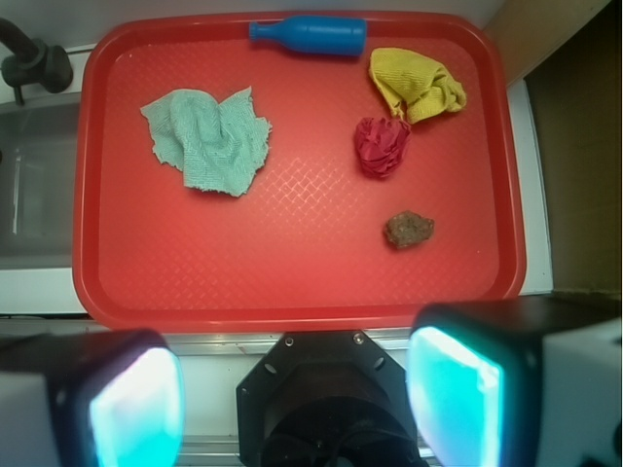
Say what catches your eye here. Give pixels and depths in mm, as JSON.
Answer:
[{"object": "blue bottle", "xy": [312, 36], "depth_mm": 304}, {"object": "red tray", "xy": [292, 263], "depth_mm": 304}, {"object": "yellow cloth", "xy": [415, 84], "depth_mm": 283}, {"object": "pale blue-green cloth", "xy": [209, 136], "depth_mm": 299}, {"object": "red fabric wad", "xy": [381, 146], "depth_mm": 283}]

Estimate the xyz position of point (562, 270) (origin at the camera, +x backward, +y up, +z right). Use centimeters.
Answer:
(-30.1, -3.3, 26.5)

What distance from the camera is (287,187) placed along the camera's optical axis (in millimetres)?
310

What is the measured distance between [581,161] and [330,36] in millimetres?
259

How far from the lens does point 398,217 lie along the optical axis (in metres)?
0.292

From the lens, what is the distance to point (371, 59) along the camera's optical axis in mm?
310

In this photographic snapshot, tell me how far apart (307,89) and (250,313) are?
0.742ft

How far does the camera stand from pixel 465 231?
307 millimetres

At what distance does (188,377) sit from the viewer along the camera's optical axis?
30.6cm

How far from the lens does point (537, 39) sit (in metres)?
0.253

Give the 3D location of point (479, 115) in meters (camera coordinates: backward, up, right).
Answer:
(-0.316, 0.125, 0.187)

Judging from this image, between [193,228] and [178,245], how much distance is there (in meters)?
0.022

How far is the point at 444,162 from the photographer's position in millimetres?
312

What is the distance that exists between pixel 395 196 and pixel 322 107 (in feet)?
0.373

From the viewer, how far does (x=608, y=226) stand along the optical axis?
24.5 centimetres
